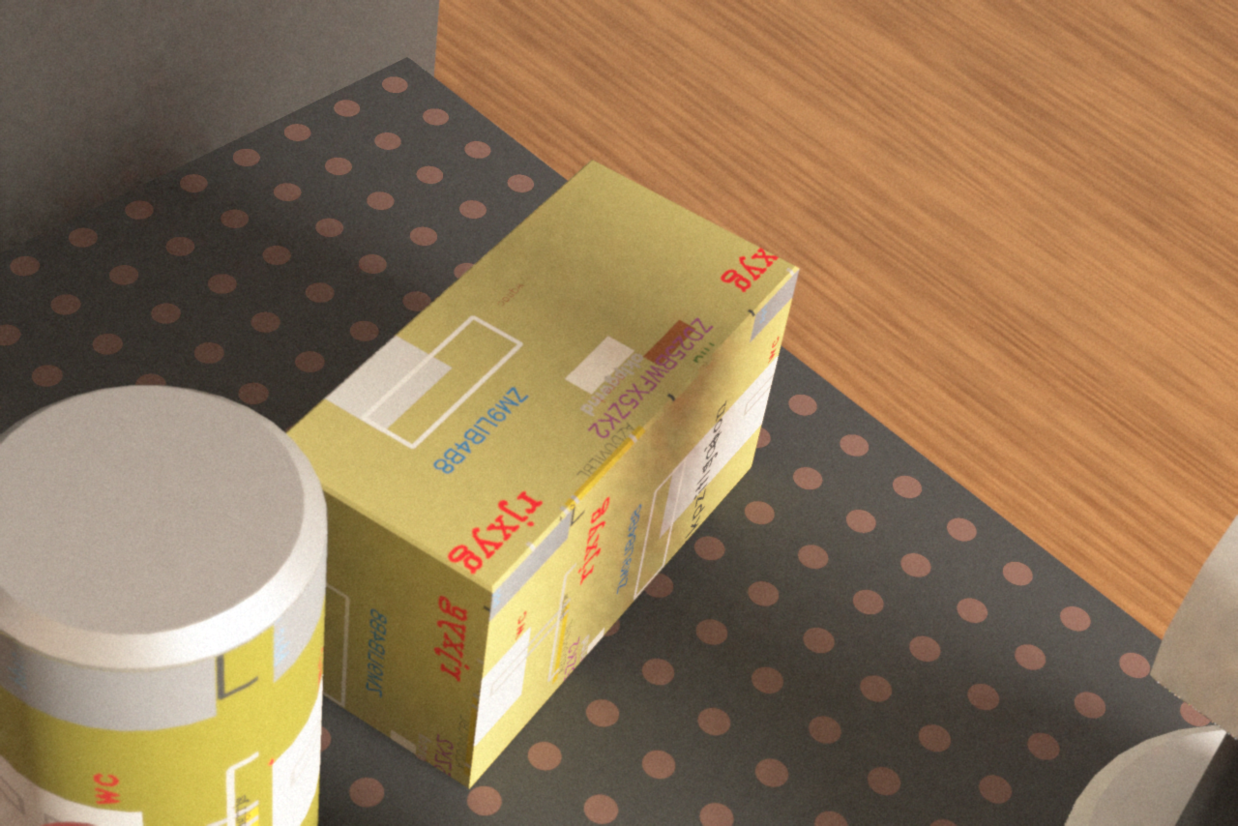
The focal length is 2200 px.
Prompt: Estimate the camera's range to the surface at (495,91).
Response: about 181.6 centimetres

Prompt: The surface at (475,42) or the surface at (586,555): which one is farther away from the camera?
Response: the surface at (475,42)

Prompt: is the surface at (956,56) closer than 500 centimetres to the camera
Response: yes

